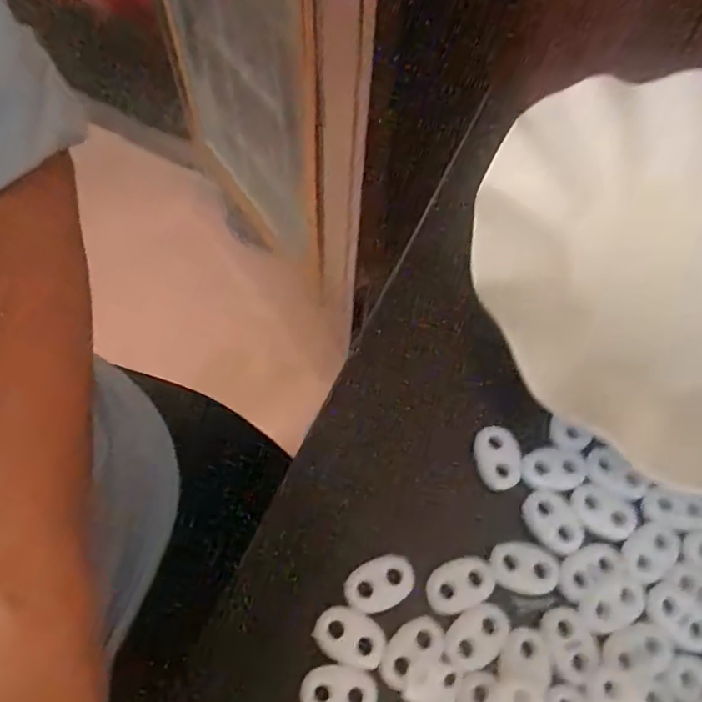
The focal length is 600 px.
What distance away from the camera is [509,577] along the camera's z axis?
0.652ft

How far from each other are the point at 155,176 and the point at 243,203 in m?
0.237

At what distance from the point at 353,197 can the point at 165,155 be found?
501 mm

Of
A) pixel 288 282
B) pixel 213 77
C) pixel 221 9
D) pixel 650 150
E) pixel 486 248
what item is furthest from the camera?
pixel 288 282

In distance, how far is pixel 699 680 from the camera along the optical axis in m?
0.188

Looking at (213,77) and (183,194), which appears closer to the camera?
(213,77)

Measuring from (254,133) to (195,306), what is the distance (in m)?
0.448

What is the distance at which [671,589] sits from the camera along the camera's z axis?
7.80 inches

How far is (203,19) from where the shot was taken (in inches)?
29.31

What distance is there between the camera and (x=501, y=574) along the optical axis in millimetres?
199

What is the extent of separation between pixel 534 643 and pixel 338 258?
0.822 meters

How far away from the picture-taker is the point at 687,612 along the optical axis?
0.194 m

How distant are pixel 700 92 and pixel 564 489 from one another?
19.0 cm

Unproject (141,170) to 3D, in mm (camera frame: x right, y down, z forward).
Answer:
(-392, -337, 1127)

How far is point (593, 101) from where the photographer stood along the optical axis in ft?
0.865

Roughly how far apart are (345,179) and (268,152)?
137mm

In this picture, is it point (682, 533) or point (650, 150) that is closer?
point (682, 533)

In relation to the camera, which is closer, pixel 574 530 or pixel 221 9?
pixel 574 530

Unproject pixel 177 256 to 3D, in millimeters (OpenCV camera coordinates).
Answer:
(-340, -185, 1177)

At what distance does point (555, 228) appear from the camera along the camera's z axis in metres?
0.250

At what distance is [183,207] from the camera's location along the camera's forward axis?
3.659 ft

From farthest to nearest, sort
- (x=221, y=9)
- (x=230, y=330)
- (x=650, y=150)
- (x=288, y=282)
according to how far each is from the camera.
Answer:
(x=230, y=330), (x=288, y=282), (x=221, y=9), (x=650, y=150)

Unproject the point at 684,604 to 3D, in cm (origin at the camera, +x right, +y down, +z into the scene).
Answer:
(10.8, 8.2, 19.6)
